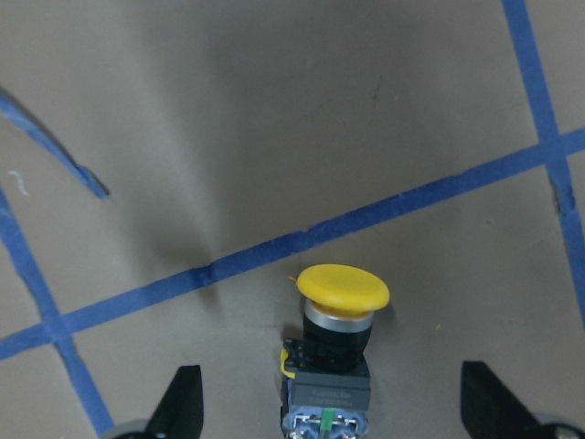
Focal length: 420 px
Which vertical adjustment, up or down in the camera picture, aims the jaws straight at the yellow-capped button? Tell me briefly.

It's up.

Depth to the yellow-capped button, please. Tell me briefly.

The yellow-capped button sits about 6 inches away.

